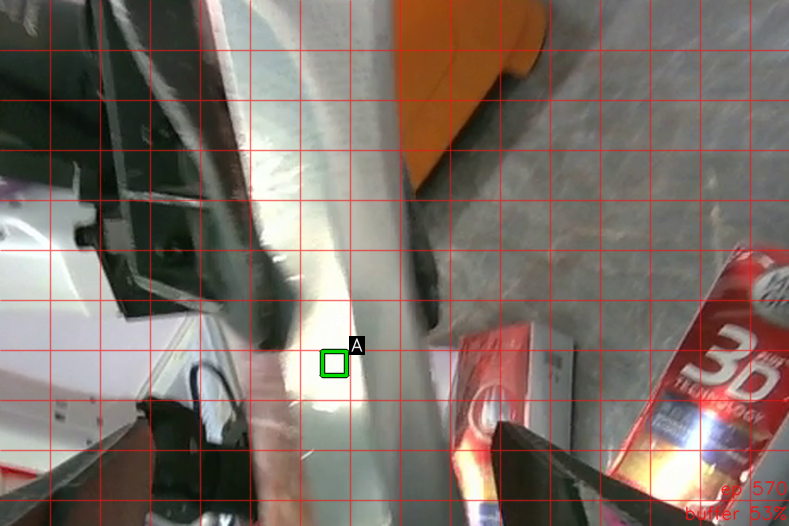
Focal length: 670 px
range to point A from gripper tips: 0.039 m
